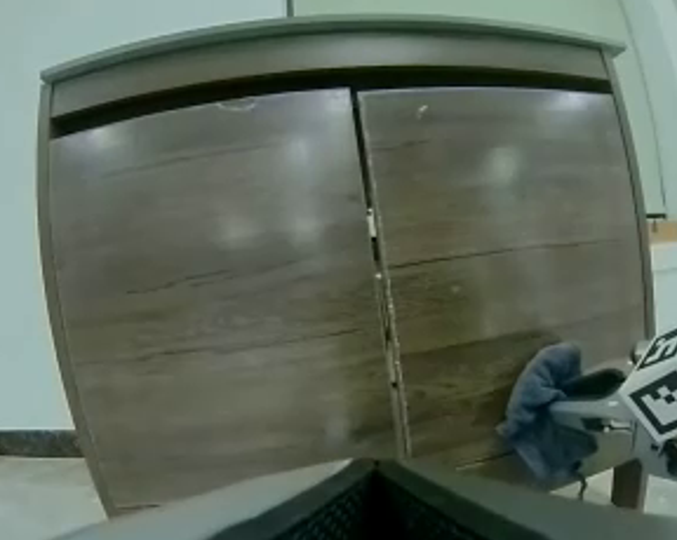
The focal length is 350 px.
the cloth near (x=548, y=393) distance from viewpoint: 35 centimetres
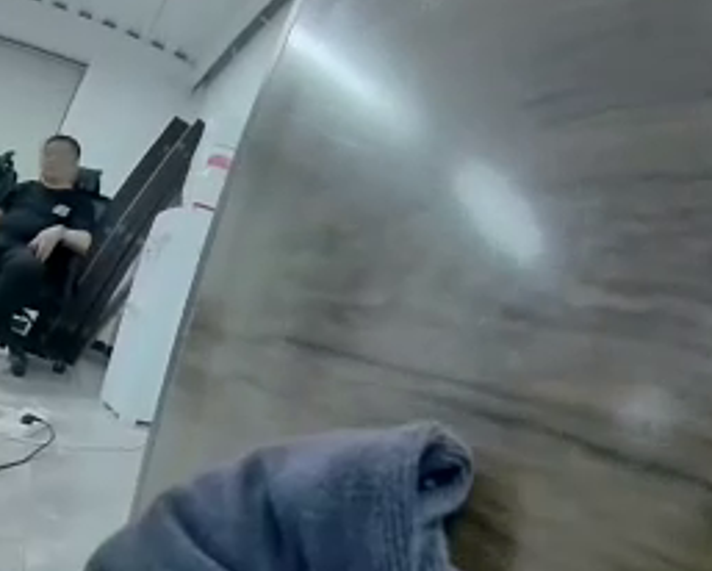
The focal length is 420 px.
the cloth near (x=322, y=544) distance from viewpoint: 8 centimetres
